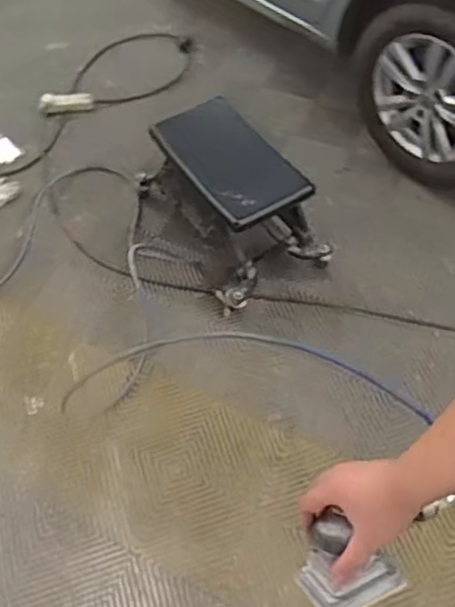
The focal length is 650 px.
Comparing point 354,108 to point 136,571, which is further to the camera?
point 354,108

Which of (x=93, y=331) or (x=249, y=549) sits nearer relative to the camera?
(x=249, y=549)

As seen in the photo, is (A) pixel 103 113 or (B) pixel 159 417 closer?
(B) pixel 159 417

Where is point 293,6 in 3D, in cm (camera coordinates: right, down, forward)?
(22.3, -100.4, 215.1)

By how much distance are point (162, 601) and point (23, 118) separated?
1.71m

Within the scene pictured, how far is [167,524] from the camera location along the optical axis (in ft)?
4.94

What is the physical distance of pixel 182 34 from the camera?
2667mm

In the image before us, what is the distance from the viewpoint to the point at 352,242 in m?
1.98

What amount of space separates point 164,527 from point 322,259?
2.717ft

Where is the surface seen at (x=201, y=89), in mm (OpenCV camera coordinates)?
(-93, -761, 2265)

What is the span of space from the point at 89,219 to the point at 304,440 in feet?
3.22

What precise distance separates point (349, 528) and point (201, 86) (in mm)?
1888

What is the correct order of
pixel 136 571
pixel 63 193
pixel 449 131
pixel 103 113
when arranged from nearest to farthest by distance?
pixel 136 571
pixel 449 131
pixel 63 193
pixel 103 113

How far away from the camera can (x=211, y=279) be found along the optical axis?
1891 mm

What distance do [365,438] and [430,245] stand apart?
2.130 feet

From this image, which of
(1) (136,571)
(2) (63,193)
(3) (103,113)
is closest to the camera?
(1) (136,571)

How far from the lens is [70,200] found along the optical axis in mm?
2061

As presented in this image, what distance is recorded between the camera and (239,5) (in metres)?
2.41

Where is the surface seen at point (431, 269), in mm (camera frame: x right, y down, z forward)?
(580, -101, 1864)

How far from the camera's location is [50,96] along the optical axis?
2.33 meters

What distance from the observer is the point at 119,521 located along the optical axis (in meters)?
1.50

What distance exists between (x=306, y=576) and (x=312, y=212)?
1.46 metres

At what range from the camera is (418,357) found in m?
1.75
